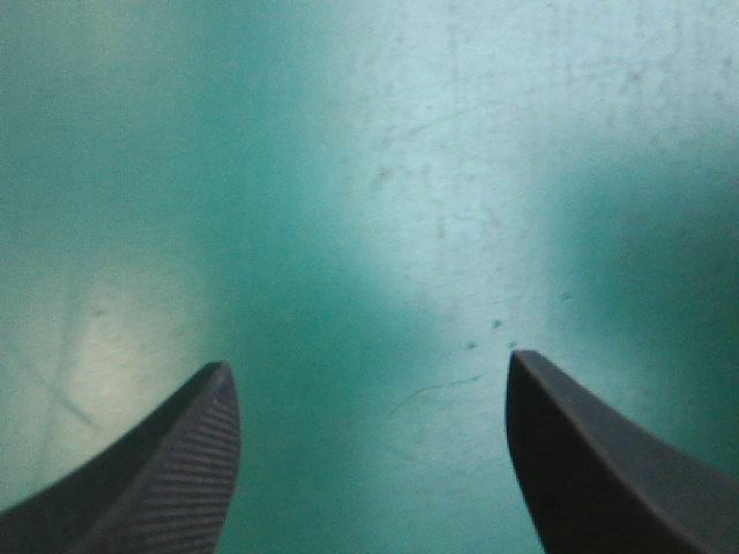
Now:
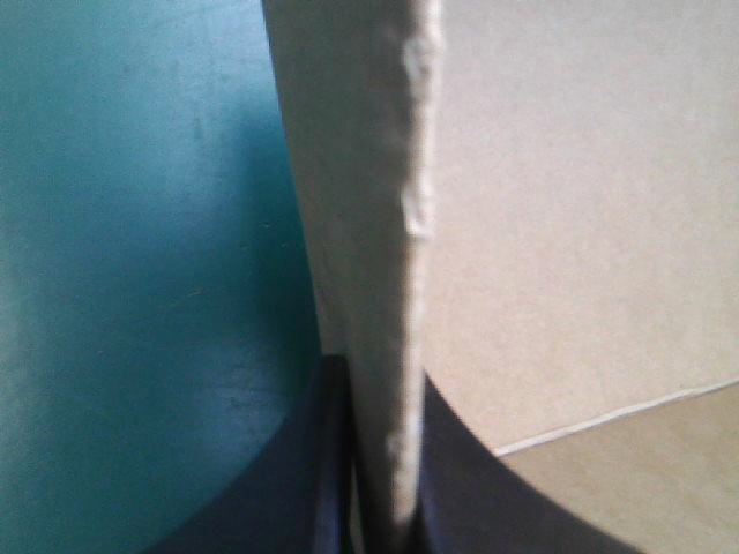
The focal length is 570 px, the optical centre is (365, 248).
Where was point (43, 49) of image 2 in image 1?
[277, 169]
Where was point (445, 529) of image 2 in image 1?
on the gripper
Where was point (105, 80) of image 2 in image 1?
[327, 197]
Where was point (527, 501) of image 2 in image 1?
on the gripper
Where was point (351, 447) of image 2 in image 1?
on the gripper
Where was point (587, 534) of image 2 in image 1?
on the gripper
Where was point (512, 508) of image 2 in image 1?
on the gripper
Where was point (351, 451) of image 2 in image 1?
on the gripper
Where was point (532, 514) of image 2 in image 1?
on the gripper
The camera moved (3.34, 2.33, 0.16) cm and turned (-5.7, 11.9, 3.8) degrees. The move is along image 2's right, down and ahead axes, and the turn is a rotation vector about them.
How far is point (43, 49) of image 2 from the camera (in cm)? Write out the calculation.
In image 1: (277, 169)
Lens distortion: small
With the camera's turn undone = (277, 169) rotated by (5.7, -11.9, -3.8) degrees = (139, 114)
Disparity in x = 139 - 43 = 96 px
Pixels from centre = 139 - 365 = -226 px
Depth = (focal length × move right - pixels from centre × move ahead) / disparity = (570 × 3.34 - (-226) × 0.16) / 96 = (1903.8 - (-36.16)) / 96 = 1939.96 / 96 = 20.2 cm
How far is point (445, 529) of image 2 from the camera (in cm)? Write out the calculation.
In image 1: it moves with the camera, so can't triangulate
Depth by eye ≈ 6.1 cm
